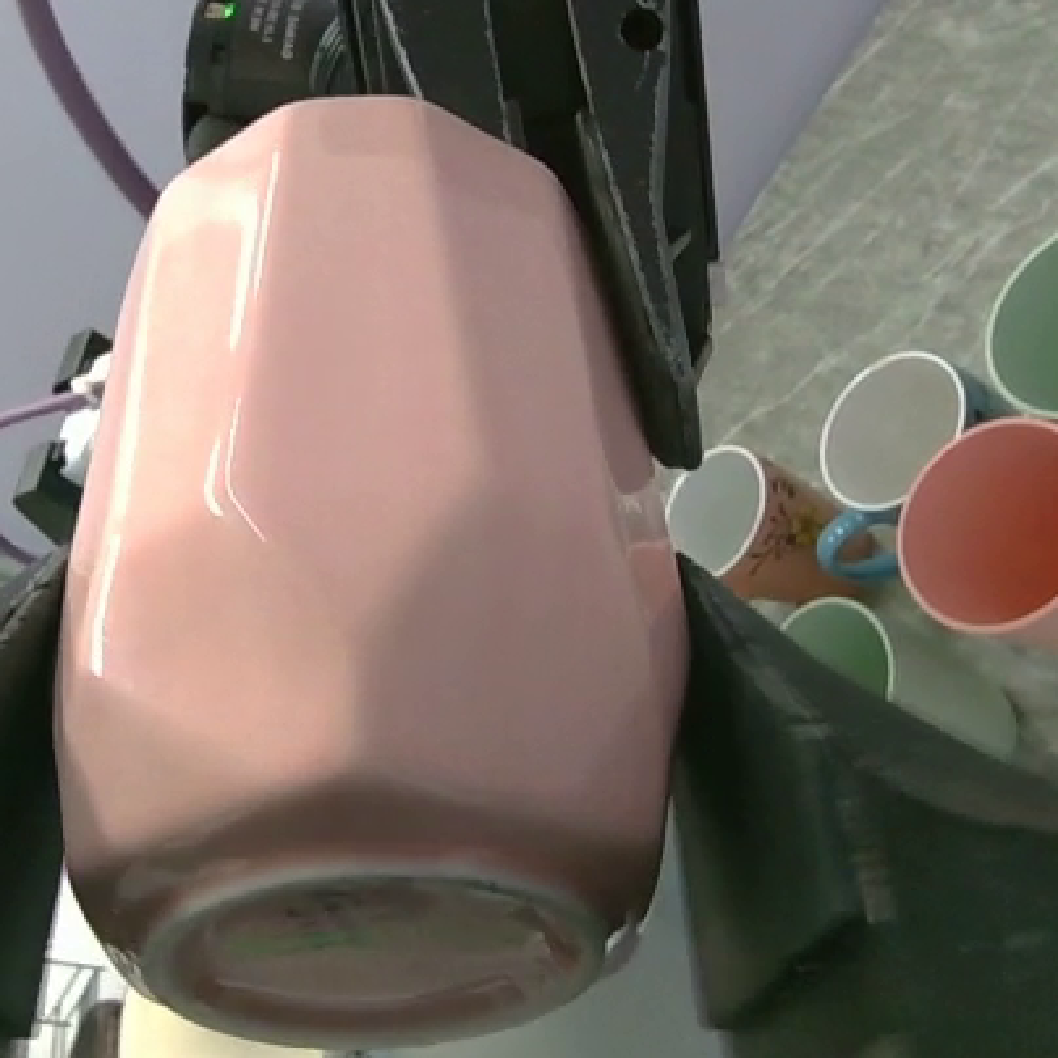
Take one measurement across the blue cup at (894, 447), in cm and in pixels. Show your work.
Real size ≈ 11.5 cm
Opposite edges: (817, 556), (953, 364)
Size in pixels = sqrt((953 - 817)^2 + (556 - 364)^2) = 235 px
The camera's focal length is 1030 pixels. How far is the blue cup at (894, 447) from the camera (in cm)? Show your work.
Depth = focal length * real size / size in pixels = 1030 * 11.5 / 235 = 50.4 cm
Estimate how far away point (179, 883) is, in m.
0.094
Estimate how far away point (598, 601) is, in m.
0.104
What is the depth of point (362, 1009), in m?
0.118
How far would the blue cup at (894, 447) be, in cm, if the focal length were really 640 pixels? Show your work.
Depth = focal length * real size / size in pixels = 640 * 11.5 / 235 = 31.3 cm
